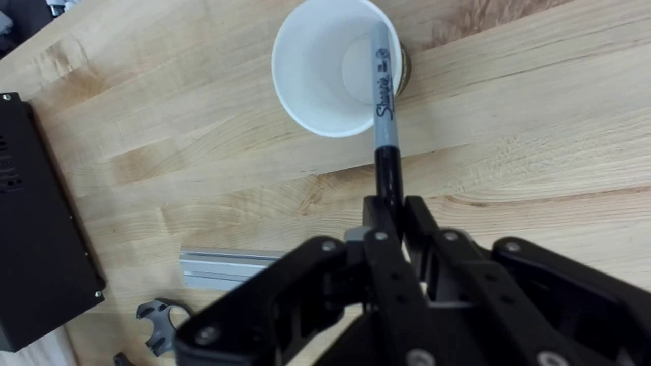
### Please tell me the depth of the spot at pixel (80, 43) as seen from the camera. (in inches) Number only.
19.4

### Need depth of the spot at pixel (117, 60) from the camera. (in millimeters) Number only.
470

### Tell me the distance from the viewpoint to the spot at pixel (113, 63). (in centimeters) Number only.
47.5

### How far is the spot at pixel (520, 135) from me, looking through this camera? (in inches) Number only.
11.8

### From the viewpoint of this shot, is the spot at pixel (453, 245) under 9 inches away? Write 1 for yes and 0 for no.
1

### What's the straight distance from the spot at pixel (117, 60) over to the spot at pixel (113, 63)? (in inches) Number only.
0.4

